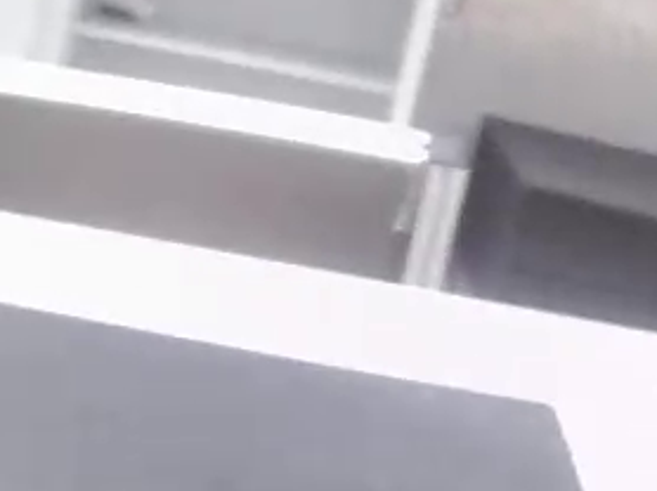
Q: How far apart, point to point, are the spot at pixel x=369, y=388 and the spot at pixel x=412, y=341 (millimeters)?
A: 161
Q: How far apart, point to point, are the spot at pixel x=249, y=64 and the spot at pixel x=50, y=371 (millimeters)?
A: 3087
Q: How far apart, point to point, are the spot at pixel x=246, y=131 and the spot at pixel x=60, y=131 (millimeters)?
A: 220
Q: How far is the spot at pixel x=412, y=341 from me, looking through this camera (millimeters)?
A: 1033
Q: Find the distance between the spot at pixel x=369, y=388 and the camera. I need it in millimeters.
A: 878
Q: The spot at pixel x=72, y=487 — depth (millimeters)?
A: 655
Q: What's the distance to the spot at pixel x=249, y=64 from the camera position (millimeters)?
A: 3821
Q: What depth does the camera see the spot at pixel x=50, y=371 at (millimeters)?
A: 796
